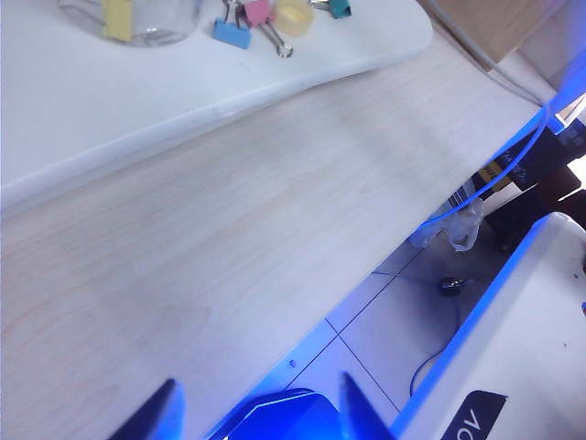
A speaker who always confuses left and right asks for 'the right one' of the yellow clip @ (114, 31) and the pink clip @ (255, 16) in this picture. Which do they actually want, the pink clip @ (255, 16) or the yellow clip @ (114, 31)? the yellow clip
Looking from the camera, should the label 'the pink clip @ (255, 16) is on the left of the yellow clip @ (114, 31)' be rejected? yes
